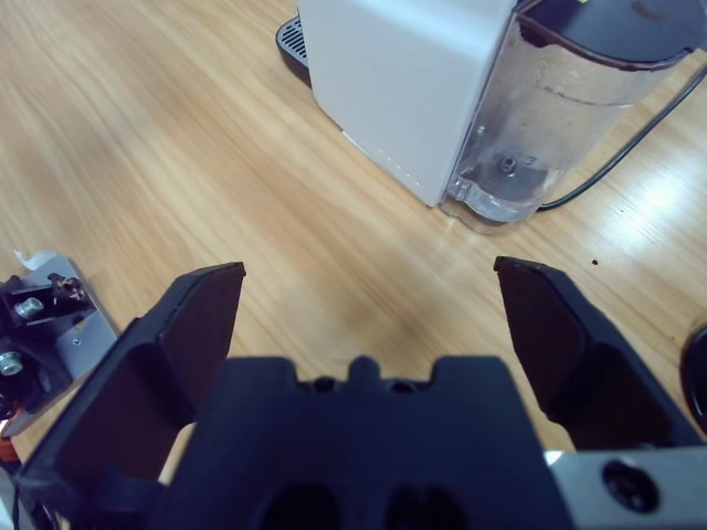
The distance between the camera and point column 192, row 175 comes out to 31.7 cm.
Point column 397, row 354 has a depth from the camera of 25.9 cm.
The range from the camera to point column 80, row 232 is 29.7 cm.
The estimated depth of point column 626, row 67 from the camera is 13.9 cm.
Along the camera's viewing axis, point column 582, row 211 is 30.3 cm out.
Point column 647, row 325 is at a depth of 26.7 cm.
From point column 80, row 232 to point column 582, row 211 it is 46.3 cm.
In this image, the depth of point column 314, row 246 is roughly 29.1 cm.
